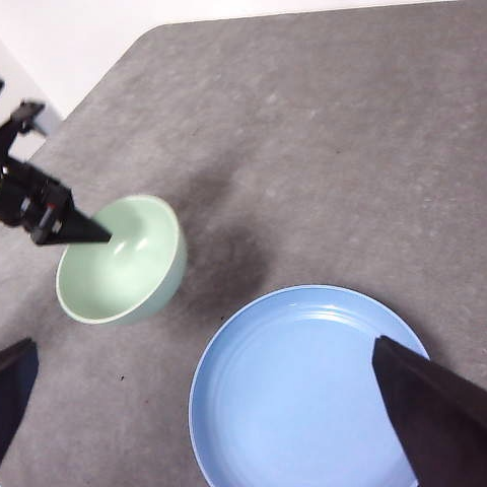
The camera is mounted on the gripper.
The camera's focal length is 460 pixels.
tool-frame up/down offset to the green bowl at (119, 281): Down 13.7 cm.
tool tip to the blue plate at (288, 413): 29.1 cm.
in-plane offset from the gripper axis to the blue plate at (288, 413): Right 6.9 cm, then down 20.0 cm.
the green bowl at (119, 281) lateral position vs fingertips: Left 8.9 cm.
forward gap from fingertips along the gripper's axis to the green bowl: 32.1 cm.
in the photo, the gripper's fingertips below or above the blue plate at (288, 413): Above.
